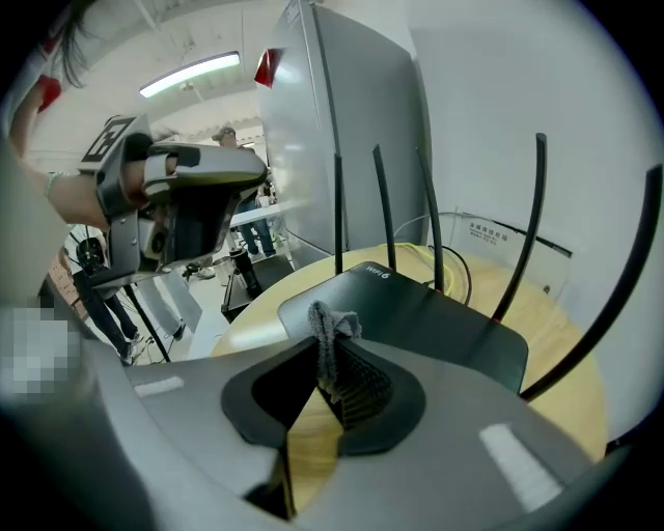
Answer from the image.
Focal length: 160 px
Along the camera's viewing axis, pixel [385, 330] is 5.4 in out.
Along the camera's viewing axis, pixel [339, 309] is 6.7 in out.
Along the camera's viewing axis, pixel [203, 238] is 5.0 in out.
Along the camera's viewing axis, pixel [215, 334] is 27.6 in out.
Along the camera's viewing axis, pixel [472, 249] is 12.7 in out.
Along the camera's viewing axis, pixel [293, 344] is 3.4 in out.
